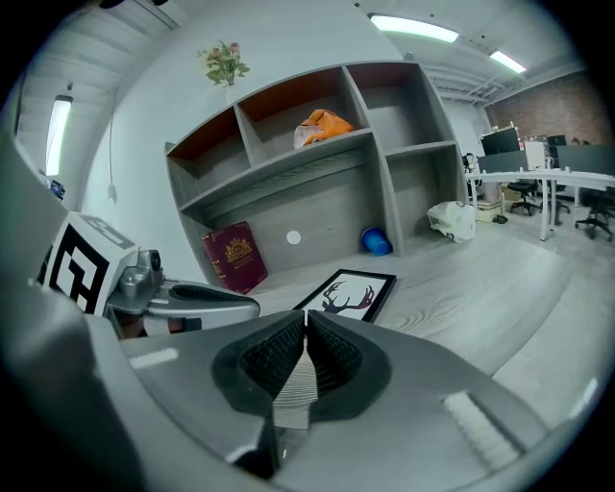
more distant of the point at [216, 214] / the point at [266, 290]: the point at [216, 214]
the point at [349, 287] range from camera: 0.303 meters
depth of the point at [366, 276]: 0.320 meters
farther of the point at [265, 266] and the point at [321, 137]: the point at [265, 266]
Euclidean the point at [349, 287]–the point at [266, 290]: 0.256 meters
